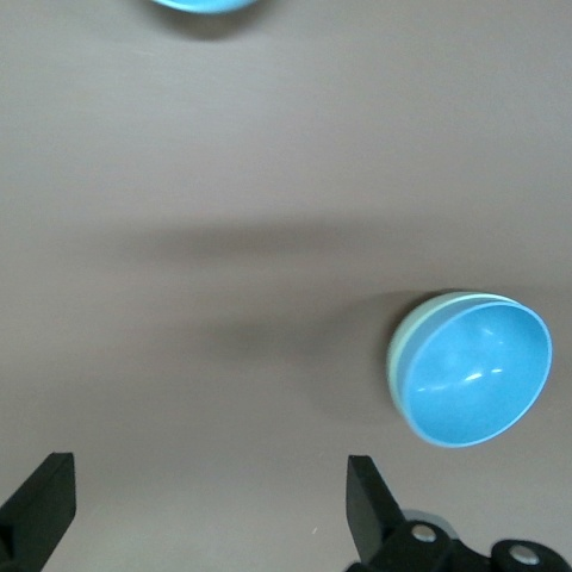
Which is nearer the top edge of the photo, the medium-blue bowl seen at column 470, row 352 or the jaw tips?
the medium-blue bowl seen at column 470, row 352
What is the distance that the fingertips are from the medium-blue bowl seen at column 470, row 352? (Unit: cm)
34.3 cm
